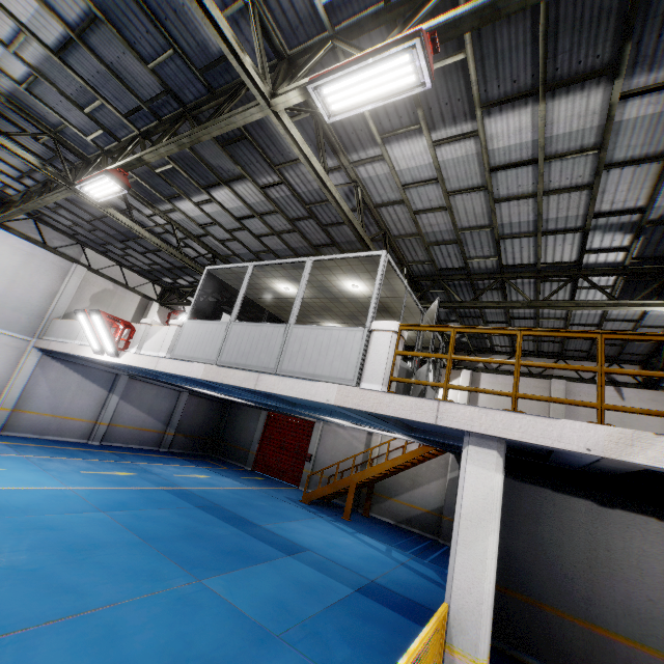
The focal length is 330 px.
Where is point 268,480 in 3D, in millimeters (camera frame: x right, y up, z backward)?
(-3670, -8562, -19094)

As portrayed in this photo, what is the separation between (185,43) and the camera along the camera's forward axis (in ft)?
19.6

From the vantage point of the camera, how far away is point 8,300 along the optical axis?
554 inches

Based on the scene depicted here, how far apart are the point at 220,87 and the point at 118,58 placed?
207cm

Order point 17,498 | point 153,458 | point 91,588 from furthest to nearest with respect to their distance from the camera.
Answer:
point 153,458 → point 17,498 → point 91,588

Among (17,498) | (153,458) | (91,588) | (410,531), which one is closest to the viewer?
(91,588)

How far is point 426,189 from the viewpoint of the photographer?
7.86 m

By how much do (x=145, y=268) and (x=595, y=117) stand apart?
18739 millimetres

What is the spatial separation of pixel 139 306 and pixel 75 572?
1540cm

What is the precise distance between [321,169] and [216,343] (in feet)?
16.3

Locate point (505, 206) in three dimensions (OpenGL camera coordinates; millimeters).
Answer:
(4075, 2932, -7785)

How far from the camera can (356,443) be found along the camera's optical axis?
60.8 feet

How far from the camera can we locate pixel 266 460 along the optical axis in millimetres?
21062

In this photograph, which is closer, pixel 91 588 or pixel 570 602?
pixel 91 588

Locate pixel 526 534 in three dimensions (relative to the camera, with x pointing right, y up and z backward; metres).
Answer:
(4.28, -4.47, -7.31)

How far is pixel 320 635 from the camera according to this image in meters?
5.73

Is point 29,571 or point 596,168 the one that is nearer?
point 29,571

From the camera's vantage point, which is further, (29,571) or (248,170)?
(248,170)

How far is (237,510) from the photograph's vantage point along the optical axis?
11.7 metres

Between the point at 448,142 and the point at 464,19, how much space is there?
2.83 meters

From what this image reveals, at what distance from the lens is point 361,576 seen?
8.76 meters

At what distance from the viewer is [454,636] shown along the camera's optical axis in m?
4.33

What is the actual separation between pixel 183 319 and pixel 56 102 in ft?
42.7
